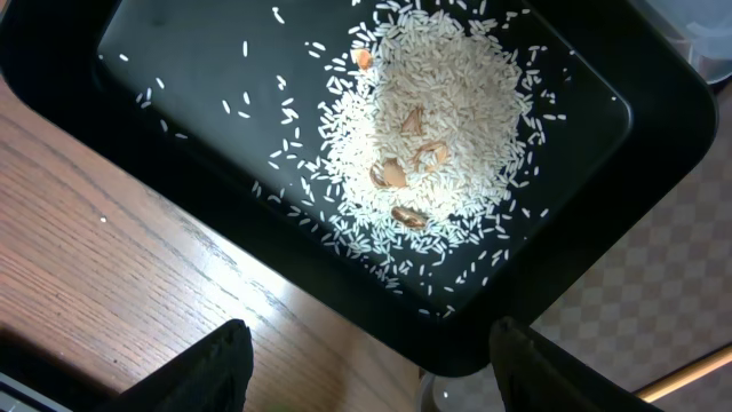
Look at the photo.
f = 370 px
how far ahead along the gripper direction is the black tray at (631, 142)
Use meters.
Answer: 0.125
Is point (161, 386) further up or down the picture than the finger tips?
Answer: Down.
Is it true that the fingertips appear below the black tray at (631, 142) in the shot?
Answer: Yes.
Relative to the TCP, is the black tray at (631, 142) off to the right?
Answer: Yes.
